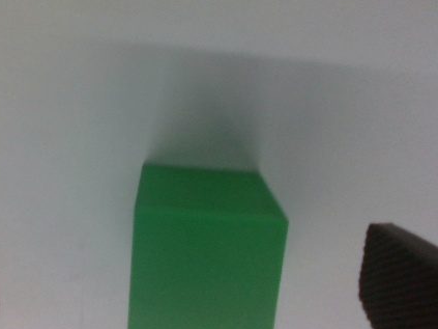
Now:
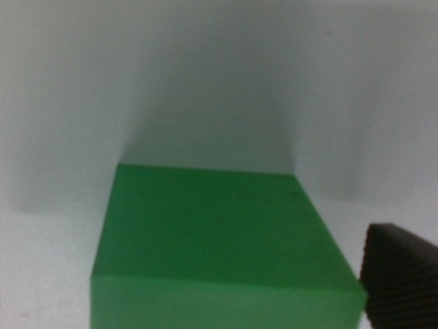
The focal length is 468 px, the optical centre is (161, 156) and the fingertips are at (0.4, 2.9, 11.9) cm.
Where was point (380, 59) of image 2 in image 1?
[310, 96]
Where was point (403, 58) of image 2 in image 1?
[324, 96]
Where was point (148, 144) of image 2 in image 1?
[164, 152]
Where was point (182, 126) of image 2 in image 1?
[186, 140]
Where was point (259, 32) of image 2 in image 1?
[233, 79]
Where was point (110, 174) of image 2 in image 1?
[138, 170]
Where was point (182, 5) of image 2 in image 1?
[183, 63]
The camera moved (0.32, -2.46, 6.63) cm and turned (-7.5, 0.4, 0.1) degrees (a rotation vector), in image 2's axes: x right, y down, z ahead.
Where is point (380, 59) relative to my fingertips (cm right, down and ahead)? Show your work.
Same point in image 1: (310, 96)
Lens distortion: small
With the camera's turn undone = (310, 96) rotated by (7.5, -0.4, -0.1) degrees = (310, 32)
Parallax in x = 310 − 380 = -70 px
Pixels from centre = 310 − 161 = 149 px
Depth = (focal length × move right − pixels from centre × move ahead) / parallax = (468 × 0.32 − 149 × 6.63) / (-70) = (149.76 − 987.87) / (-70) = -838.11 / (-70) = 12.0 cm
Right of the camera = (x − centre x) × depth / focal length = (380 − 161) × 12.0 / 468 = 5.6 cm
Down from the camera = (y − centre y) × depth / focal length = (59 − 156) × 12.0 / 468 = -2.5 cm
From the fingertips = (right, down, depth) − fingertips = (5.6, -2.5, 12.0) − (0.4, 2.9, 11.9) = (5.2, -5.4, 0.1) cm
Between the fingers? no
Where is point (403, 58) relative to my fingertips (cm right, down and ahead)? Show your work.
Same point in image 1: (324, 96)
Lens distortion: small
With the camera's turn undone = (324, 96) rotated by (7.5, -0.4, -0.1) degrees = (324, 32)
Parallax in x = 324 − 403 = -79 px
Pixels from centre = 324 − 161 = 163 px
Depth = (focal length × move right − pixels from centre × move ahead) / parallax = (468 × 0.32 − 163 × 6.63) / (-79) = (149.76 − 1080.69) / (-79) = -930.93 / (-79) = 11.8 cm
Right of the camera = (x − centre x) × depth / focal length = (403 − 161) × 11.8 / 468 = 6.1 cm
Down from the camera = (y − centre y) × depth / focal length = (58 − 156) × 11.8 / 468 = -2.5 cm
From the fingertips = (right, down, depth) − fingertips = (6.1, -2.5, 11.8) − (0.4, 2.9, 11.9) = (5.7, -5.4, -0.1) cm
Between the fingers? no
